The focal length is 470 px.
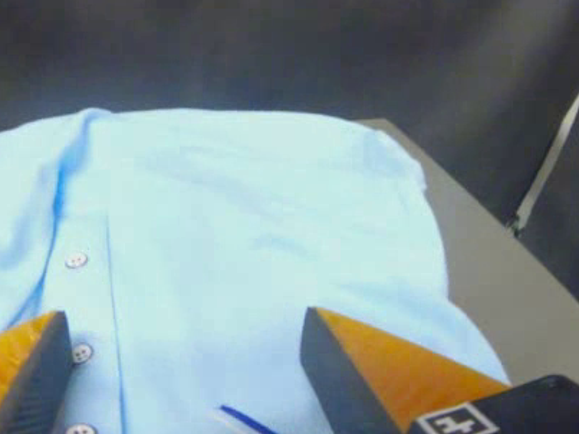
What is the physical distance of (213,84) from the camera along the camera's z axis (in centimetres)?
54.2

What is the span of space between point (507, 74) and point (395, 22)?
0.25 m

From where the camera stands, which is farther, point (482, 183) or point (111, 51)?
point (482, 183)

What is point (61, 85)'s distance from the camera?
0.50 metres

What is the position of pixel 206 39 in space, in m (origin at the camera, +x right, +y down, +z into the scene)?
(-0.091, -0.232, 0.495)

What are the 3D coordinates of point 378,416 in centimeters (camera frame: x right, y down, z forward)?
(2.2, 5.2, 9.7)

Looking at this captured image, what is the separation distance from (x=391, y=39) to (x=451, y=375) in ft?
1.80

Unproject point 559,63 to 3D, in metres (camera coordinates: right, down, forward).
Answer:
(0.496, -0.271, 0.696)

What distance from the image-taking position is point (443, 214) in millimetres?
269

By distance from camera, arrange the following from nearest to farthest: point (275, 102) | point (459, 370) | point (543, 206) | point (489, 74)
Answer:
1. point (459, 370)
2. point (275, 102)
3. point (489, 74)
4. point (543, 206)

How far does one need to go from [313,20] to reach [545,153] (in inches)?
26.20

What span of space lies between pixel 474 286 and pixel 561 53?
691mm

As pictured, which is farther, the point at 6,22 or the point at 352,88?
the point at 352,88

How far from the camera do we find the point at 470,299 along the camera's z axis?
214 millimetres

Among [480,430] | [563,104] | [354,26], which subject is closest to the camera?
[480,430]

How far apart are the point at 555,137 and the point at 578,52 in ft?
0.82

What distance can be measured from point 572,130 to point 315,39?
713 millimetres

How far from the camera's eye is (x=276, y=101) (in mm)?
582

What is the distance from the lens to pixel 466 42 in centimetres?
59.6

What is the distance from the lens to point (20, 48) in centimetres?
44.6

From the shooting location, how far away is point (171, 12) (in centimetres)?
45.9

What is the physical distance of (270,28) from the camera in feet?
1.65
